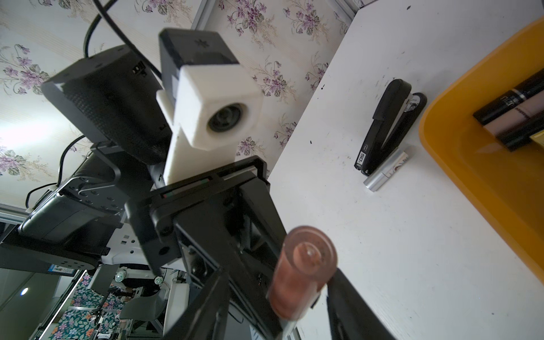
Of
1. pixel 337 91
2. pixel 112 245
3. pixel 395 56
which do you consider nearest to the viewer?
pixel 112 245

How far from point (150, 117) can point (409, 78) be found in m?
0.42

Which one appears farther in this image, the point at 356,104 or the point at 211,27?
the point at 211,27

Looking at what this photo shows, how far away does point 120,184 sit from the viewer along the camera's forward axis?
19.3cm

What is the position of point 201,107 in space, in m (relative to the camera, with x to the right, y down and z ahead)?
(-0.030, -0.023, 0.078)

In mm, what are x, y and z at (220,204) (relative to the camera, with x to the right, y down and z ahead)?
(-37, 23, 130)

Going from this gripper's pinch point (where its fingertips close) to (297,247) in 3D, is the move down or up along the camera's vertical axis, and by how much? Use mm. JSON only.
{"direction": "up", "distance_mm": 19}

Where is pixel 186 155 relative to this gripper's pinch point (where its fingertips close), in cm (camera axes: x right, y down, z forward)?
(-5.5, -5.9, 2.3)

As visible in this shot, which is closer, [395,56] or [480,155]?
[480,155]

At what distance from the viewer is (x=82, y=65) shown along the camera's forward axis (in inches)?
5.22

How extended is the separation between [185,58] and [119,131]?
10.8 cm

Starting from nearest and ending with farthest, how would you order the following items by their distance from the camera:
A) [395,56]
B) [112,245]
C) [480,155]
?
1. [480,155]
2. [112,245]
3. [395,56]

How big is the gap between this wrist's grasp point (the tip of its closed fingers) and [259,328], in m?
0.03

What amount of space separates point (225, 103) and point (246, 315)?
103 millimetres

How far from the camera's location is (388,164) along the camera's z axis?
0.997 ft

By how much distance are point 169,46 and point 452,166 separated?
26.9cm

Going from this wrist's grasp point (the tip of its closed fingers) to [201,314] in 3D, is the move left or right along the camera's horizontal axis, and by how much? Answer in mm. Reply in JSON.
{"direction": "left", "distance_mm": 26}

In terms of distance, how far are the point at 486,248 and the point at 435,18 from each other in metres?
0.38

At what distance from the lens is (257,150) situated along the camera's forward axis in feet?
2.41

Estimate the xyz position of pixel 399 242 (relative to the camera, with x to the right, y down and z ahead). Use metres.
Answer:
(0.176, 0.096, 0.268)

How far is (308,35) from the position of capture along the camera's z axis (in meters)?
0.65

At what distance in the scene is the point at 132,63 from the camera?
13.4 centimetres

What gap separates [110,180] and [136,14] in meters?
0.53

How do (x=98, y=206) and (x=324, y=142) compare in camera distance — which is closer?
(x=98, y=206)

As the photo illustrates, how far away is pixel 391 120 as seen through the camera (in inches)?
12.11

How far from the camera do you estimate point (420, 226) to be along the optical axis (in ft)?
0.83

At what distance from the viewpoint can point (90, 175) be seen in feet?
0.64
